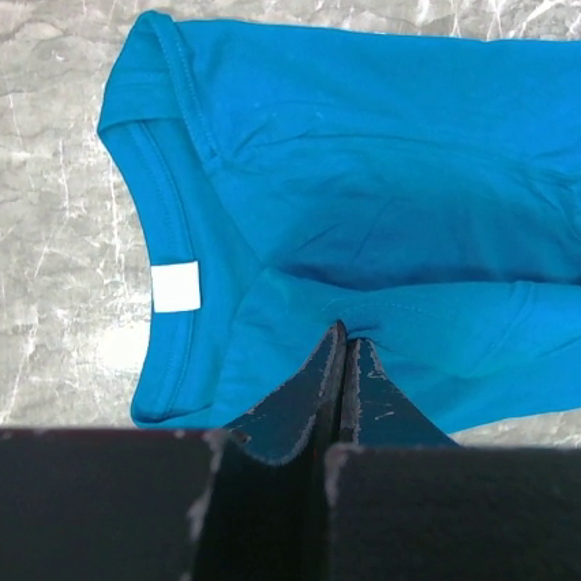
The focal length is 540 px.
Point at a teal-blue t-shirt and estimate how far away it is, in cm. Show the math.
Pixel: (554, 227)
Endpoints: (452, 430), (457, 40)
Span in pixels = √((457 - 452)² + (430 - 40)²) = 390 px
Actual span ≈ 22.1 cm
Distance from the camera = focal length · actual span / span in pixels = 540 · 22.1 / 390 = 30.6 cm
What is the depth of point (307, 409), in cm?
8.9
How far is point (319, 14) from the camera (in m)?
0.27
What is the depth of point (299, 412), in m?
0.09
